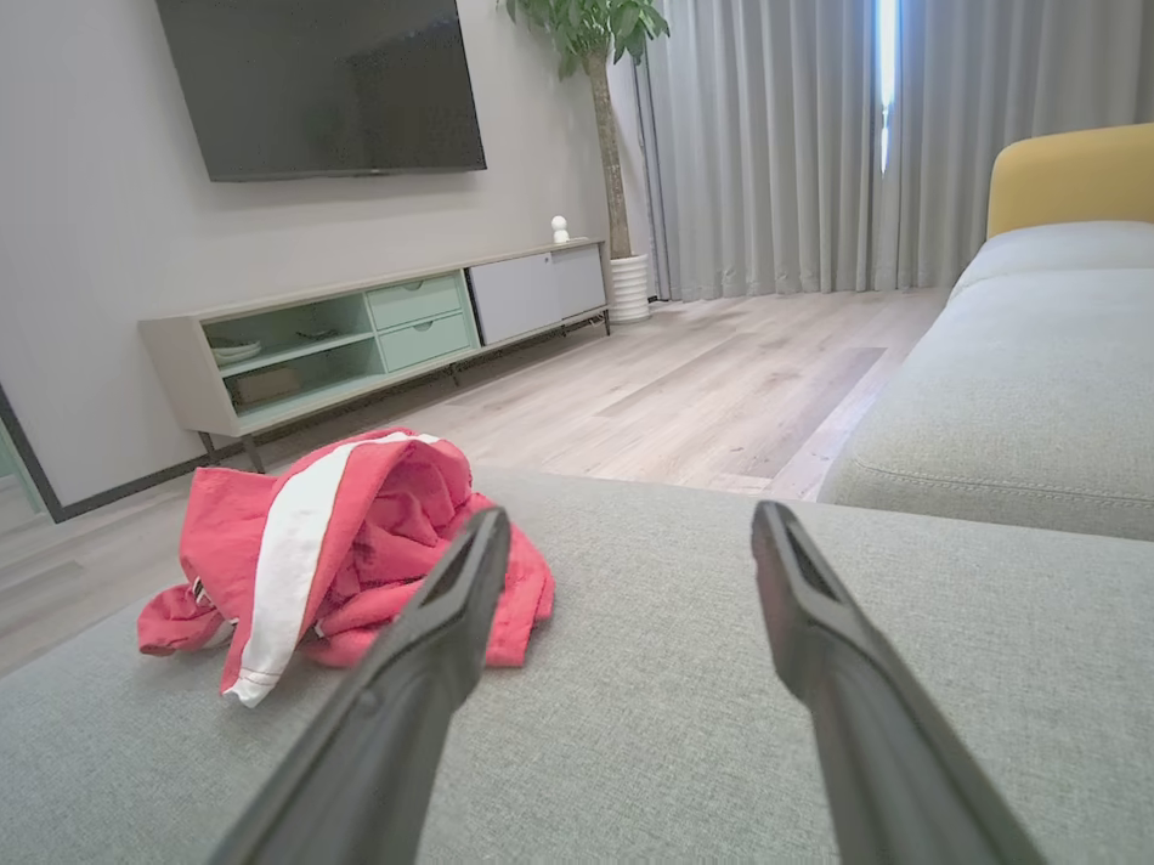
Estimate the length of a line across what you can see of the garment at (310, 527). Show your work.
True span ≈ 17.5 cm
Opposite edges: (207, 647), (395, 430)
Span in pixels = √((395 − 207)² + (647 − 430)²) = 287 px
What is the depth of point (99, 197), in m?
1.677
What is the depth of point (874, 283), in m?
3.347
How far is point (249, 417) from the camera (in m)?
1.839
